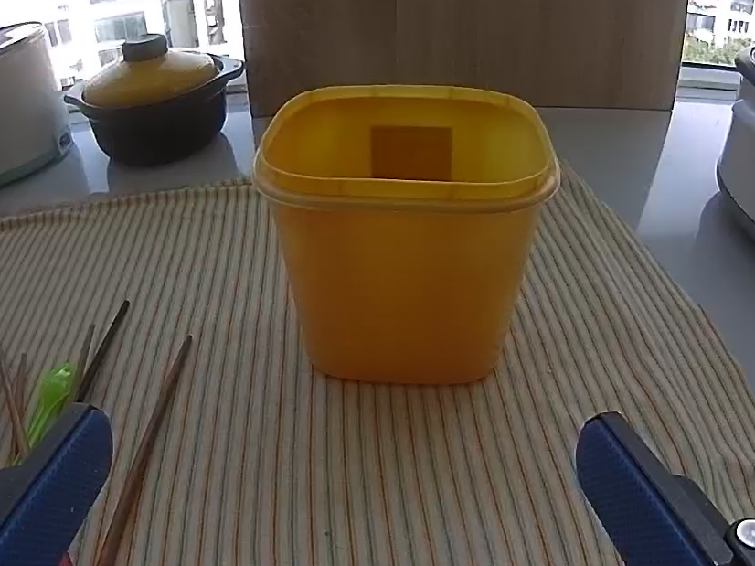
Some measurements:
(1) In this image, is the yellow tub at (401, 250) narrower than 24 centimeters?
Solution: Yes
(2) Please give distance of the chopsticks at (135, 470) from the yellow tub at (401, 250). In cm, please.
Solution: 18.6 centimeters
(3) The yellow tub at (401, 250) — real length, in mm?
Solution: 174 millimeters
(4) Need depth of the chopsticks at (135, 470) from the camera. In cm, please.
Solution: 27.7 centimeters
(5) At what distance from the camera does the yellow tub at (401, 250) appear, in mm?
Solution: 251 millimeters
